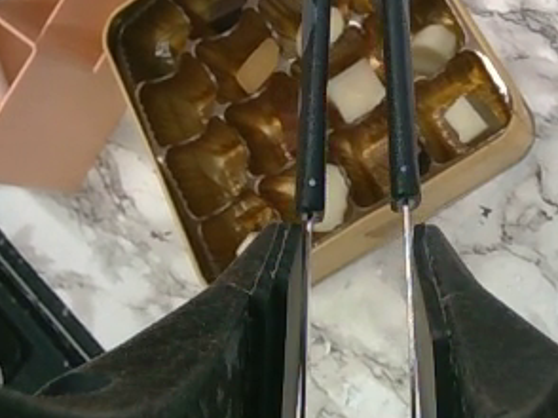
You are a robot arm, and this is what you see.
- Work out how far the spot at (234, 141) is from the camera's viewpoint. [millimeters]
- 408 millimeters
- Which of the spot at (539, 354) and the spot at (59, 215) is the camera farther from?
- the spot at (59, 215)
- Find the distance between the spot at (475, 94) and the camera. [millimeters]
- 349 millimeters
- Based on this photo, what's the distance between the spot at (539, 354) and the spot at (475, 94)? [millimeters]
- 284 millimeters
